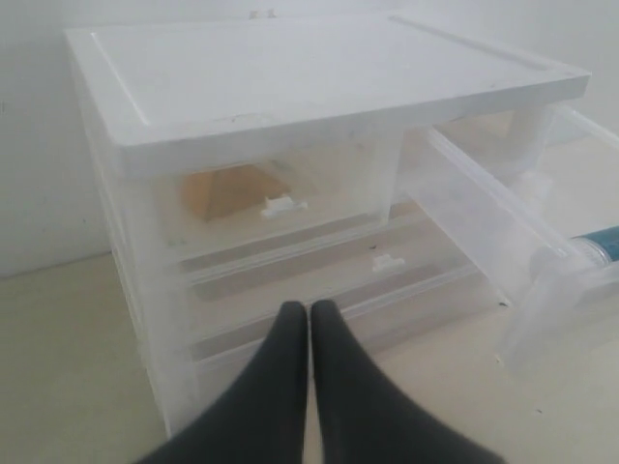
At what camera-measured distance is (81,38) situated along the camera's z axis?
0.382 metres

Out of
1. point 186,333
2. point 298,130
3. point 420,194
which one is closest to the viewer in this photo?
point 298,130

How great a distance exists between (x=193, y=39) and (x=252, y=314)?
236mm

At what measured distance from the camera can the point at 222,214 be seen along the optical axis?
0.935ft

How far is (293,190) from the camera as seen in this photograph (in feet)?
0.983

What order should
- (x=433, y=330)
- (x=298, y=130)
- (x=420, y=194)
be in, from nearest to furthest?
1. (x=298, y=130)
2. (x=420, y=194)
3. (x=433, y=330)

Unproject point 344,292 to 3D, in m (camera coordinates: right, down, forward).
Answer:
(0.028, 0.063, 0.363)

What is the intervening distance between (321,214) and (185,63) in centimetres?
14.8

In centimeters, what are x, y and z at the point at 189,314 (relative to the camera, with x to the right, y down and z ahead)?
(-7.6, 6.7, 30.6)

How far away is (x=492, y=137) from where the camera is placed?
361 mm

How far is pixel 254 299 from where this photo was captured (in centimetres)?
32.8

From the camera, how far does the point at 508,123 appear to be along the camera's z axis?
0.364 metres

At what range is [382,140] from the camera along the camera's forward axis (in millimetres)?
307

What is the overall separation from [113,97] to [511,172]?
0.983 feet

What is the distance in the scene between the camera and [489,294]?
47.0 centimetres

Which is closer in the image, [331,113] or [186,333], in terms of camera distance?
[331,113]

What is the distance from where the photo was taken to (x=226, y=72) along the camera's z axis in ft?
1.082

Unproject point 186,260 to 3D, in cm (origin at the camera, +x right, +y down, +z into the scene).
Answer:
(-7.2, 3.0, 28.4)

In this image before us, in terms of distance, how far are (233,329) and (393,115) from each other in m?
0.180

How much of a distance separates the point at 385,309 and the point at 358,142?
0.538 ft

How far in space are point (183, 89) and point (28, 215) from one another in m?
0.271

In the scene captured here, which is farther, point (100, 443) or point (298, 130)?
point (100, 443)
